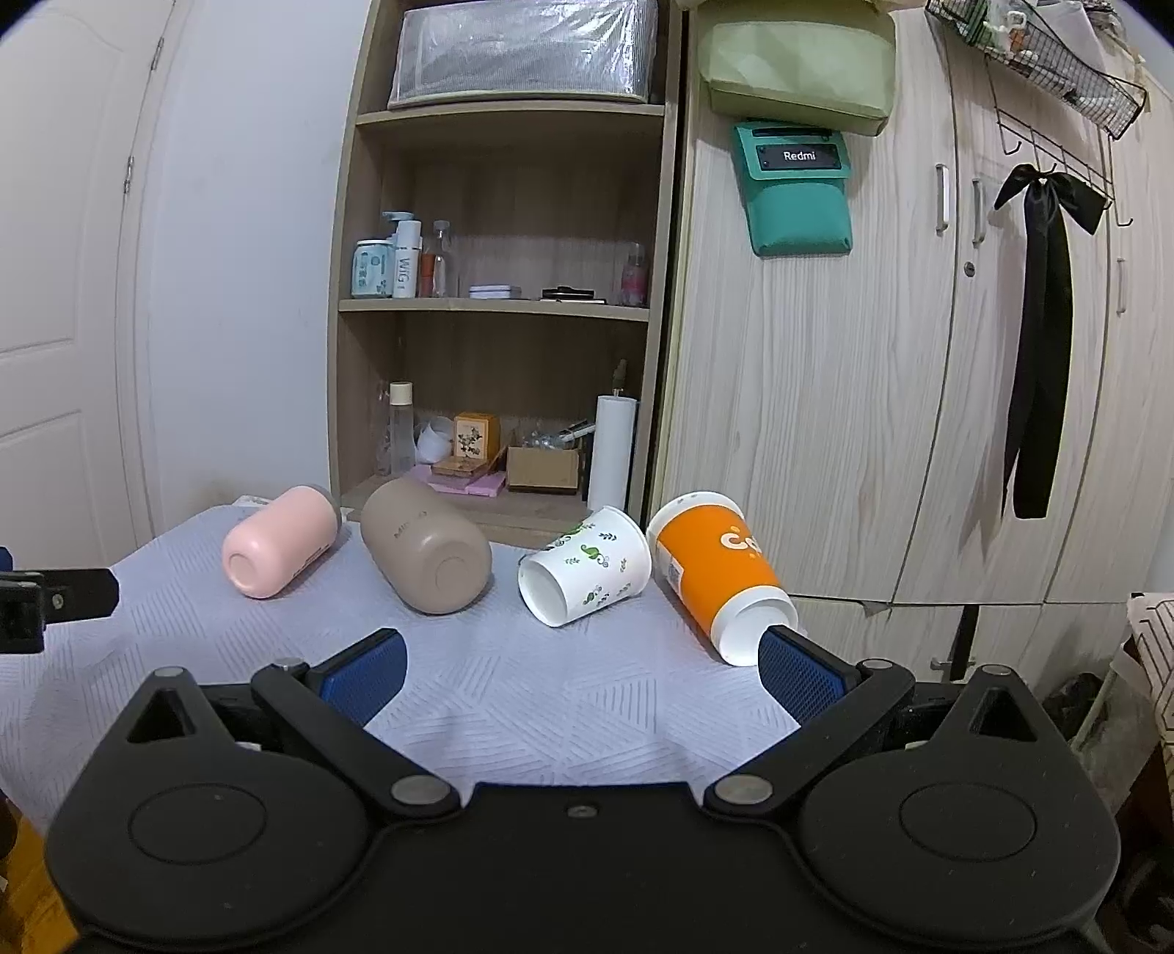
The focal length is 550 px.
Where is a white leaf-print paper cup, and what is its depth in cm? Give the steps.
Pixel: (601, 564)
Edges: (529, 608), (644, 535)
Apparent size = √((644 - 529)² + (608 - 535)²) = 136 px
Physical size ≈ 10.1 cm
Distance from the camera = focal length · physical size / apparent size = 550 · 10.1 / 136 = 40.8 cm
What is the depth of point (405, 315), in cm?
97.6
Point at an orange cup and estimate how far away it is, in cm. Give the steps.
Pixel: (703, 544)
Edges: (684, 604), (759, 548)
Apparent size = √((759 - 684)² + (604 - 548)²) = 94 px
Physical size ≈ 6.9 cm
Distance from the camera = focal length · physical size / apparent size = 550 · 6.9 / 94 = 40.4 cm
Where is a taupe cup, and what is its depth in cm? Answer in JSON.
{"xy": [430, 551], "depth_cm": 35.7}
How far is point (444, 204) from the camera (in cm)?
91.1
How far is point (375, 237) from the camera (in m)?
0.785
